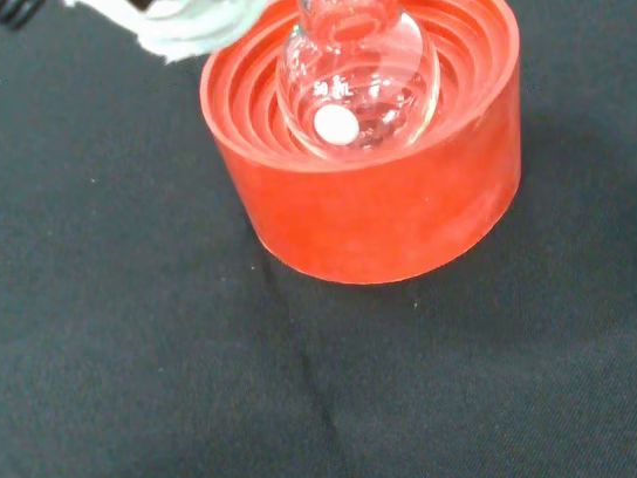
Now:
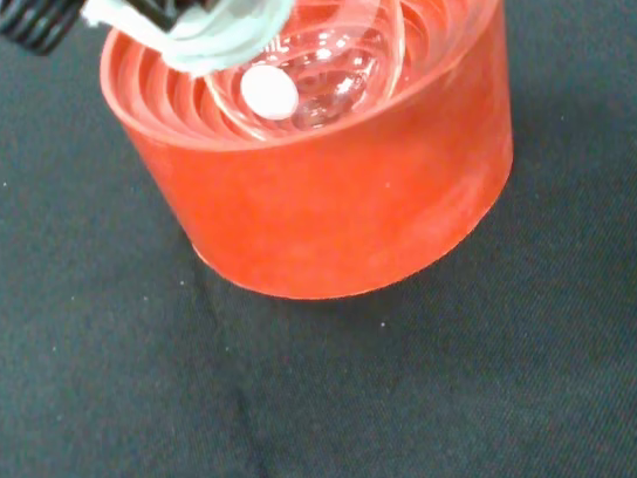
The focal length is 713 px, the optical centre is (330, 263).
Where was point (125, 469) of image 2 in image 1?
[217, 409]
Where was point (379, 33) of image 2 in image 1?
[420, 75]
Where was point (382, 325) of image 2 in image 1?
[415, 305]
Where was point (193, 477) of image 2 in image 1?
[271, 416]
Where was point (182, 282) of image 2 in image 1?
[252, 268]
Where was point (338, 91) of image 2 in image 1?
[384, 119]
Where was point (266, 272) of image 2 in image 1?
[325, 261]
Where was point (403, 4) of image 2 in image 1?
[438, 51]
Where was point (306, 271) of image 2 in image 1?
[357, 261]
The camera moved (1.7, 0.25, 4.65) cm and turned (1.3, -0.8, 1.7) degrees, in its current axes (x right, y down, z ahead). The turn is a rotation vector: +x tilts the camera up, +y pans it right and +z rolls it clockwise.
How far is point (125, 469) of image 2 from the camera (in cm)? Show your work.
Match in image 1: (217, 409)
Lens distortion: small
With the camera's turn undone = (217, 409) rotated by (-1.3, 0.8, -1.7) degrees = (231, 429)
Parallax in x = 231 - 125 = 106 px
Pixels from centre = 231 - 330 = -99 px
Depth = (focal length * move right - pixels from centre * move ahead) / parallax = (713 * 1.7 - (-99) * 4.65) / 106 = (1212.1 - (-460.35)) / 106 = 1672.45 / 106 = 15.8 cm
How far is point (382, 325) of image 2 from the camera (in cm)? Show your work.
Match in image 1: (415, 305)
Lens distortion: small
With the camera's turn undone = (415, 305) rotated by (-1.3, 0.8, -1.7) degrees = (427, 319)
Parallax in x = 427 - 382 = 45 px
Pixels from centre = 427 - 330 = 97 px
Depth = (focal length * move right - pixels from centre * move ahead) / parallax = (713 * 1.7 - 97 * 4.65) / 45 = (1212.1 - 451.05) / 45 = 761.05 / 45 = 16.9 cm
